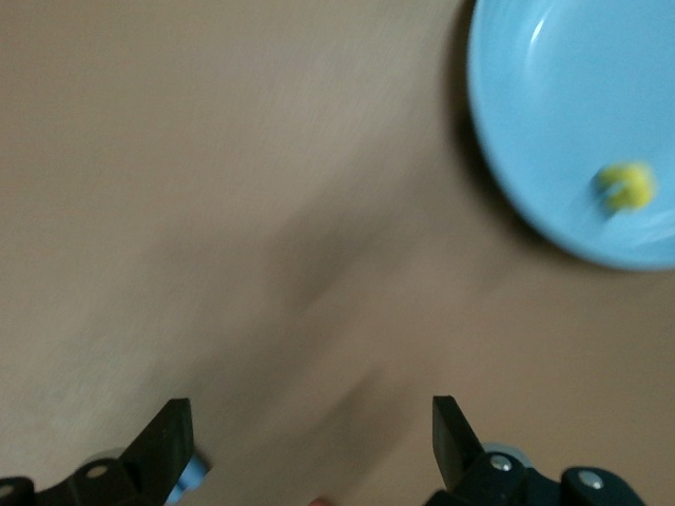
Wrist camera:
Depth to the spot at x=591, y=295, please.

It's about 230 mm away.

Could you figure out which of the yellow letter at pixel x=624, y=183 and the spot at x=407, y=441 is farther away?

The spot at x=407, y=441 is further away.

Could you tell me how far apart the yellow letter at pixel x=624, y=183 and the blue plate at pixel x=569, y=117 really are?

That's roughly 44 mm.

